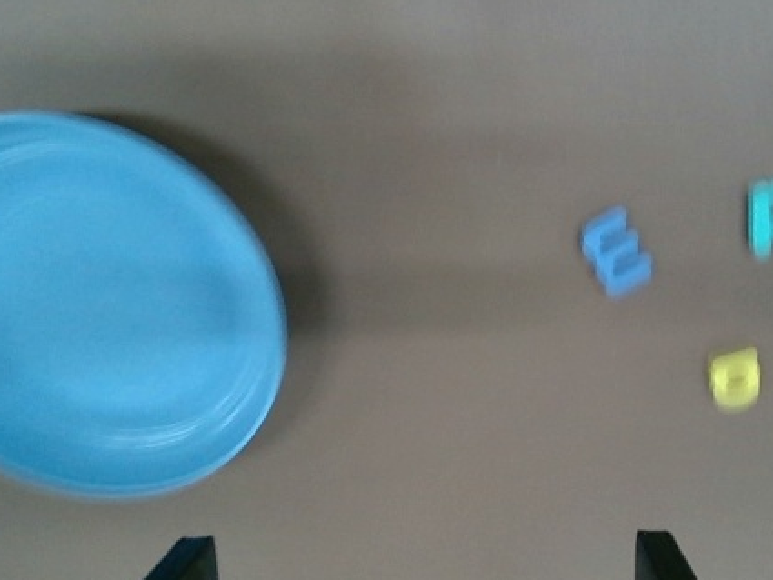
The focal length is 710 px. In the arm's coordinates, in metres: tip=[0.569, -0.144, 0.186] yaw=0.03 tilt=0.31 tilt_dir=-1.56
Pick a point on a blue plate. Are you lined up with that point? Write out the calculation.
Blue plate: pixel (88, 326)
Where the gripper would land: (454, 252)
Offset right in the image ≈ -0.186 m
Offset up in the image ≈ -0.034 m
Image right, in the arm's axes = (cos(yaw), sin(yaw)) = (cos(0.03), sin(0.03)) = (1.000, 0.030)
Image up, in the arm's axes = (-sin(yaw), cos(yaw)) = (-0.030, 1.000)
Move = offset right × image right + offset up × image up = -0.186 × (1.000, 0.030) + (-0.034) × (-0.030, 1.000) = (-0.185, -0.040) m
Target = tip + move = (0.569, -0.144) + (-0.185, -0.040) = (0.384, -0.184) m
Length of the move = √((-0.185)² + (-0.040)²) = 0.189 m
Lined up (within 0.02 m)? 0.189 ≥ 0.02, so no
